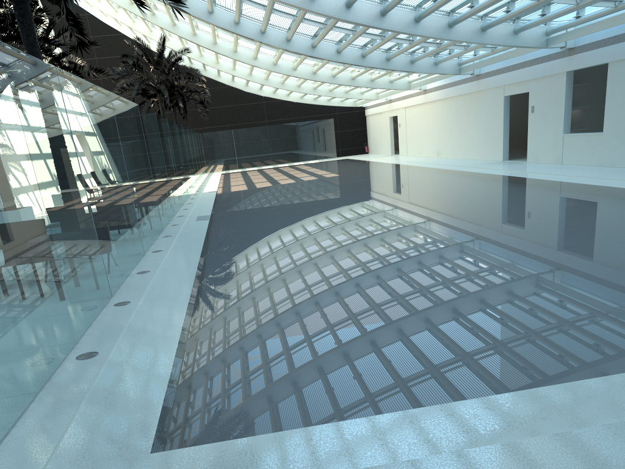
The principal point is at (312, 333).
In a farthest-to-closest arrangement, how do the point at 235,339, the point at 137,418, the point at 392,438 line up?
the point at 235,339, the point at 137,418, the point at 392,438

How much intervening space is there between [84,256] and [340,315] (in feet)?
9.56

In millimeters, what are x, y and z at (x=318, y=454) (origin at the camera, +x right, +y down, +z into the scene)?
(32, 675, 2981)

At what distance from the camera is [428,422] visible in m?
3.18

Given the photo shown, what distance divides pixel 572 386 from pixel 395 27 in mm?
13875

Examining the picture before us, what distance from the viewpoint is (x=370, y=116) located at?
37437 mm

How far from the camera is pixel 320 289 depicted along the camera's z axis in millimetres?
6212

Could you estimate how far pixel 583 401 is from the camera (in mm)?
3212

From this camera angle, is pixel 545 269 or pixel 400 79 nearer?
pixel 545 269

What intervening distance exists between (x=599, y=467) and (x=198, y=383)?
2.75 metres

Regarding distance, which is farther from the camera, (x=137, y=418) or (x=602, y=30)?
(x=602, y=30)

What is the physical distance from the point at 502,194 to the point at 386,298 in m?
7.83

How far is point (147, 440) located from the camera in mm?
3352

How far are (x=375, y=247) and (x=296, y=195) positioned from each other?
9379 millimetres

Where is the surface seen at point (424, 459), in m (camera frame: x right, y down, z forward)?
(0.58, 0.66, 2.78)

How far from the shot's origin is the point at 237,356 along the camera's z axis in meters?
4.53

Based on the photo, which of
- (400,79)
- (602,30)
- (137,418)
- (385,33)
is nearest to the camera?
(137,418)

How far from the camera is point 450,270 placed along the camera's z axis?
6.41 m

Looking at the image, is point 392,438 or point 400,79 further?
point 400,79

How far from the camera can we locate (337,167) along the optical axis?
28.6 m

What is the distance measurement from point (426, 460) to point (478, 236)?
601 cm

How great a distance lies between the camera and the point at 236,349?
468 cm

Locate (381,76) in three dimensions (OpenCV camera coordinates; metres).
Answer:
(3.16, -11.72, 24.24)
